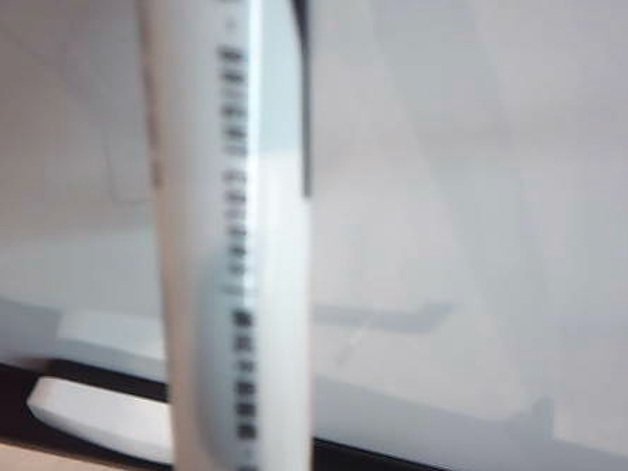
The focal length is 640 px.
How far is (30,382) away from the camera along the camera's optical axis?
0.355 meters

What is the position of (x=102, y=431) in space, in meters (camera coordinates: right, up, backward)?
(-0.099, -0.092, -0.305)

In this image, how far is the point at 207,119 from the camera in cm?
7.7

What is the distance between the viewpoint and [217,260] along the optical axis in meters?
0.079

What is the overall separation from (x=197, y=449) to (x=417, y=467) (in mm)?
332

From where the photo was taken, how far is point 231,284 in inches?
3.13

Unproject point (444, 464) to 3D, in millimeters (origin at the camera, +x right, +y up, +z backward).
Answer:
(81, -142, -398)

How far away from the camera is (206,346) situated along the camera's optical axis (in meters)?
0.080

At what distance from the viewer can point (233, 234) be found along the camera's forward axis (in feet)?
0.259

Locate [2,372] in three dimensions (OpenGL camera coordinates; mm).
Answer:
(-169, -74, -354)

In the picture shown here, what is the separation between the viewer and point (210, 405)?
0.081m

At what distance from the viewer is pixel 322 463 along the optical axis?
1.244ft

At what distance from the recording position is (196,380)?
81 mm
